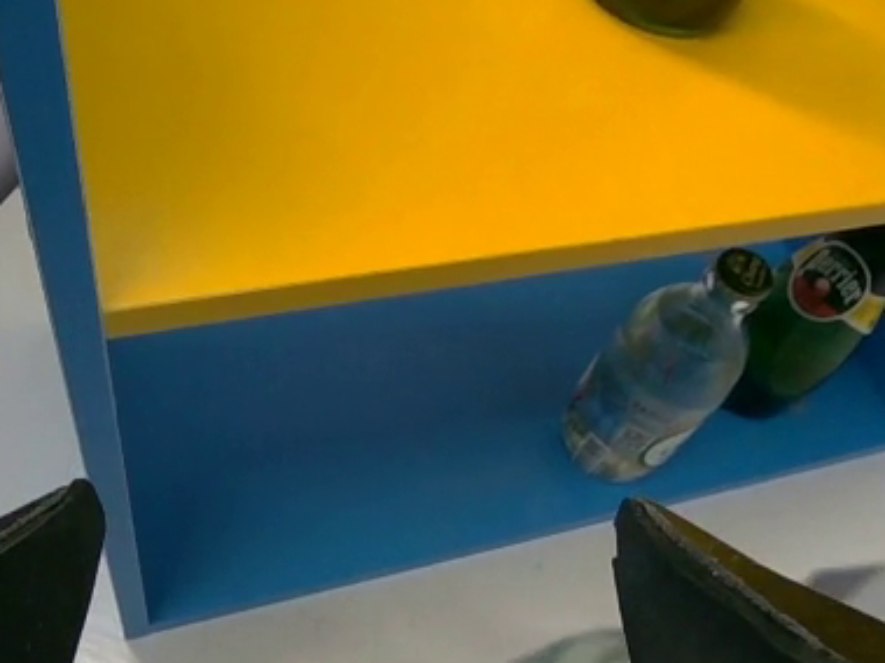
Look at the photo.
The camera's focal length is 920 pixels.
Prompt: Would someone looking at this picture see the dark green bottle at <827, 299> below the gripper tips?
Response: no

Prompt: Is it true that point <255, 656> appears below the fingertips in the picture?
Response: yes

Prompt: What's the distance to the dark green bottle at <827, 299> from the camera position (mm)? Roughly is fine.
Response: 489

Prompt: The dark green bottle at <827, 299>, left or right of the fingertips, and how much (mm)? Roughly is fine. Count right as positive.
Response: 237

